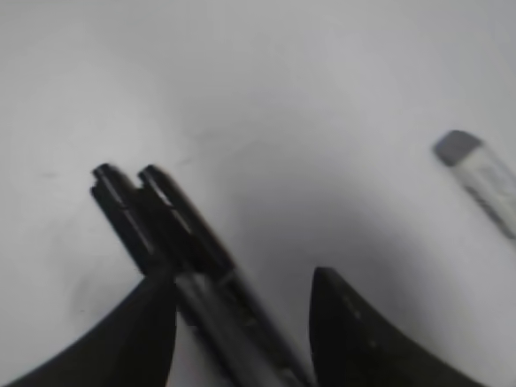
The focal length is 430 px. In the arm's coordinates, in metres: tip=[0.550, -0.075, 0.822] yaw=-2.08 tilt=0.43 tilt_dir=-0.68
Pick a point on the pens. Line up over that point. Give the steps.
Pens: pixel (181, 211)
Spot straight below the gripper: (229, 272)
Error right in the picture ≈ -0.019 m
Error up in the picture ≈ 0.023 m
Picture right, in the arm's axes = (cos(yaw), sin(yaw)) = (cos(-2.08), sin(-2.08)) = (-0.487, -0.873)
Picture up, in the arm's axes = (-sin(yaw), cos(yaw)) = (0.873, -0.487)
Move = error right × picture right + error up × picture up = -0.019 × (-0.487, -0.873) + 0.023 × (0.873, -0.487) = (0.029, 0.005) m
Goal = tip + move = (0.550, -0.075) + (0.029, 0.005) = (0.579, -0.070) m
Length of the move = √(0.029² + 0.005²) = 0.029 m
Lined up before moving (within 0.02 m)? 0.029 ≥ 0.02, so no
